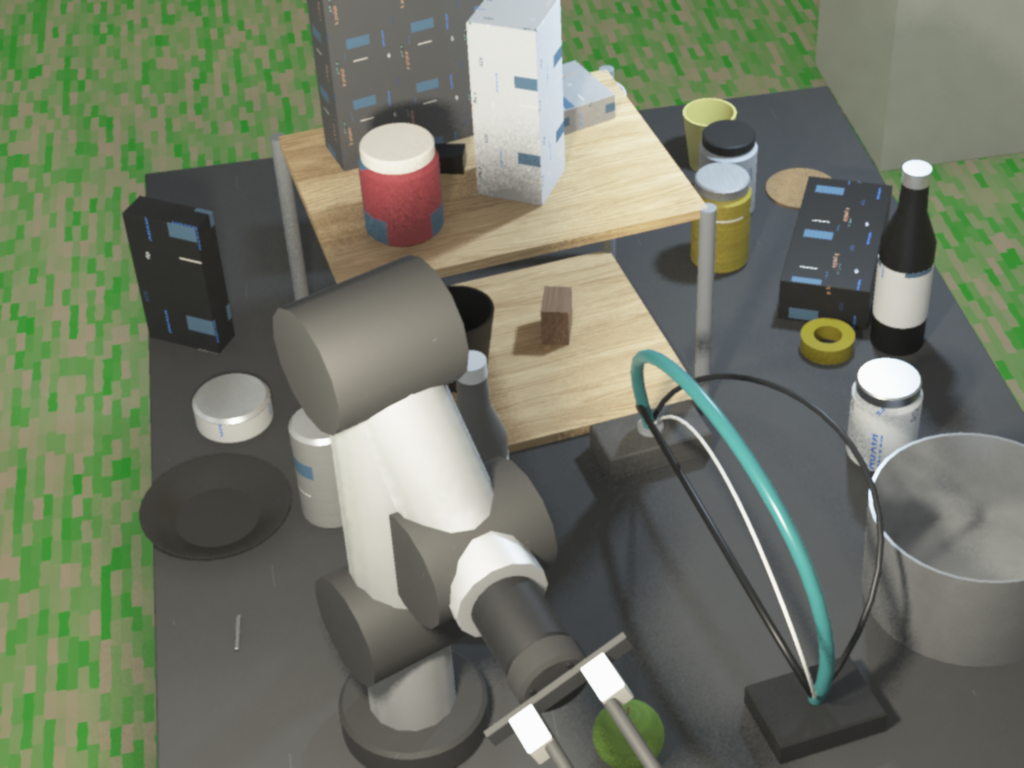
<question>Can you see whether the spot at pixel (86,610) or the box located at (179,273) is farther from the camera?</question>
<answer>The spot at pixel (86,610) is more distant.</answer>
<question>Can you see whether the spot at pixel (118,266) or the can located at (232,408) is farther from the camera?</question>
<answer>The spot at pixel (118,266) is more distant.</answer>
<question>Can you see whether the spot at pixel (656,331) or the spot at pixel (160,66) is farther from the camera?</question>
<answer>The spot at pixel (160,66) is more distant.</answer>
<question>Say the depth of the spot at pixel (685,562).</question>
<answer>1.77 metres from the camera.</answer>
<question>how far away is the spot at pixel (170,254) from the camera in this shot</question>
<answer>Close to 1.98 metres.</answer>
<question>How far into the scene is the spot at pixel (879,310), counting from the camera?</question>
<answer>About 1.98 metres.</answer>
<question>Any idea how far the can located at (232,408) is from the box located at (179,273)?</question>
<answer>Roughly 0.18 metres in a straight line.</answer>
